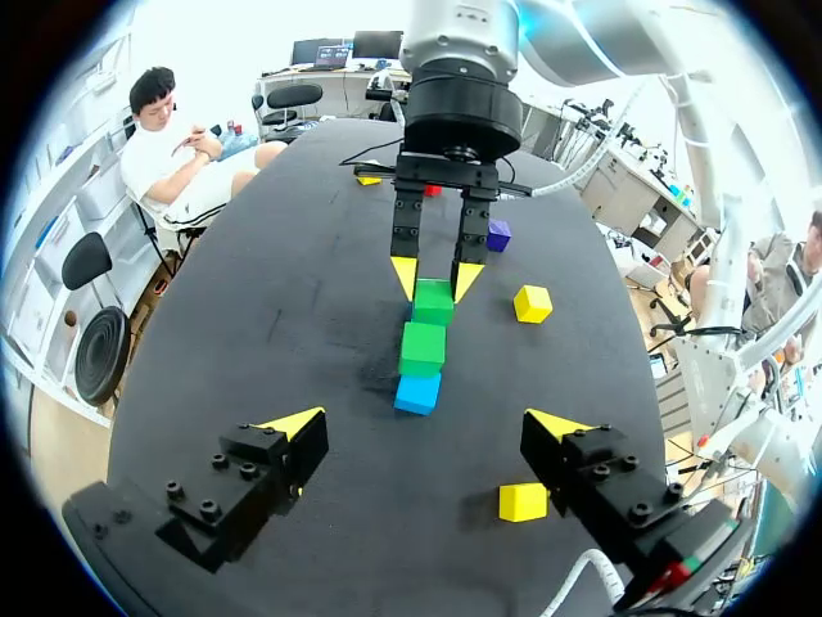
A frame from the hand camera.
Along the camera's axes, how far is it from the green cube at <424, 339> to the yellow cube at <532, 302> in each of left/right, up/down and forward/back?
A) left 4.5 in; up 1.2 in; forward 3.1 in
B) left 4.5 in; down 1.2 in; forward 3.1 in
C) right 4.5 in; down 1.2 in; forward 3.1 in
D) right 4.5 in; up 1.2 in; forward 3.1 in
D) right 4.5 in; up 1.2 in; forward 3.1 in
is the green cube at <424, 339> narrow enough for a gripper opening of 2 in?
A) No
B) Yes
B) Yes
